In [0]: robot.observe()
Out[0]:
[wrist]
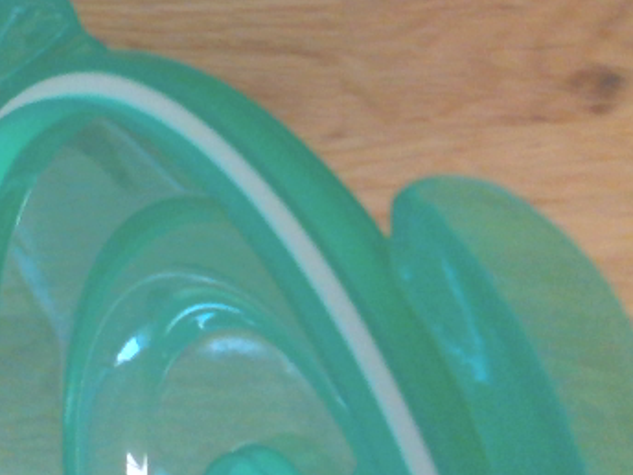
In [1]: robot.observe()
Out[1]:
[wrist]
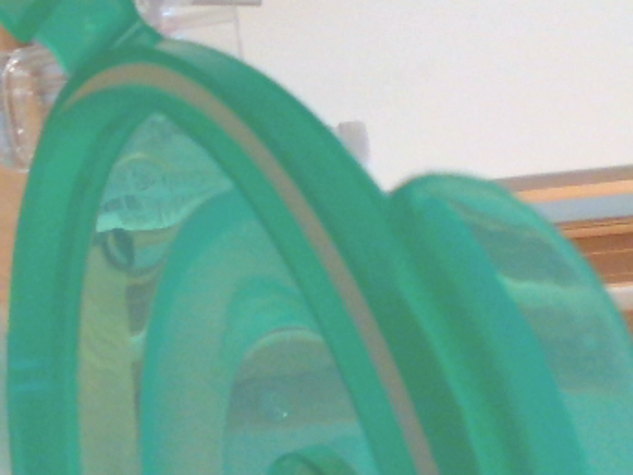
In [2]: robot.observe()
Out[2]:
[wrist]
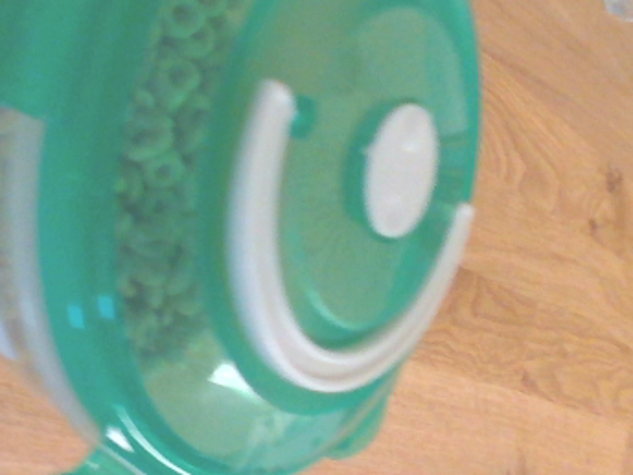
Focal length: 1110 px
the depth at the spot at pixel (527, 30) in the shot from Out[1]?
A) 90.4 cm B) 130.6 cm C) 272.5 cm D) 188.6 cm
A
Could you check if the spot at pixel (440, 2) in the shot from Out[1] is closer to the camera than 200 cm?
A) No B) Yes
B
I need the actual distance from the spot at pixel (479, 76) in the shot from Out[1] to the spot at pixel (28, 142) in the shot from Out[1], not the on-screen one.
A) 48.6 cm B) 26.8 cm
A
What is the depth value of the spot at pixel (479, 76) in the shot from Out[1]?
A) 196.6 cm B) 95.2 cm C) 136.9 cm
B
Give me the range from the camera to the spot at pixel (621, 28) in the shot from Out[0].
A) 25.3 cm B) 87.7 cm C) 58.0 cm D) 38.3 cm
A
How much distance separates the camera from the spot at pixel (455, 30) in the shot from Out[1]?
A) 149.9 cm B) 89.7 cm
B
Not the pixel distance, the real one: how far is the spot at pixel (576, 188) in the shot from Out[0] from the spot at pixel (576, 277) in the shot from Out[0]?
2.1 cm.
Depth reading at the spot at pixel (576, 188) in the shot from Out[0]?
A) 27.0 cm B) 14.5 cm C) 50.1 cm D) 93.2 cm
A
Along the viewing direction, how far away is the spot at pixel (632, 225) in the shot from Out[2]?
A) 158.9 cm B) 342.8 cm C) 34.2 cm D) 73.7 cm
D
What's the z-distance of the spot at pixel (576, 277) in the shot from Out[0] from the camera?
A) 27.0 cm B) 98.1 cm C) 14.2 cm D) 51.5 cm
A
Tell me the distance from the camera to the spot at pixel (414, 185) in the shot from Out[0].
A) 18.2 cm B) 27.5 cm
B
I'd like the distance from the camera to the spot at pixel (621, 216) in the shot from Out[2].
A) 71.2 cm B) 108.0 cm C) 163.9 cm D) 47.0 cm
A
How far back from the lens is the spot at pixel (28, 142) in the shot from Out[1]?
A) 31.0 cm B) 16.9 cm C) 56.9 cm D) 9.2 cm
C
